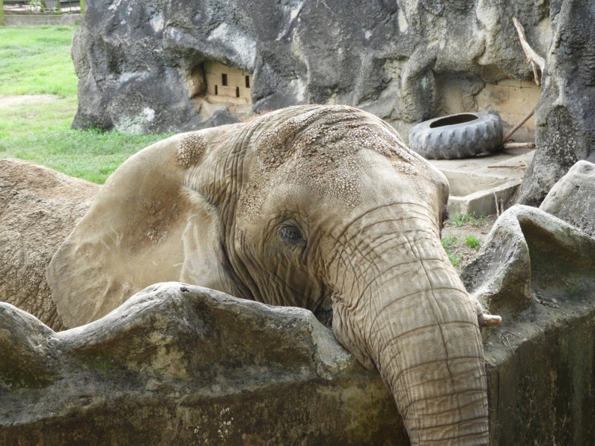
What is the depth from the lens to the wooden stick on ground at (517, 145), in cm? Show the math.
Opposite edges: (502, 145), (535, 145)
Actual span across the line of sight ≈ 35.0 cm
Span in the image = 535 − 502 = 33 px
Focal length ≈ 820 px
Depth = focal length × actual span / span in the image = 820 × 35.0 / 33 = 869.7 cm
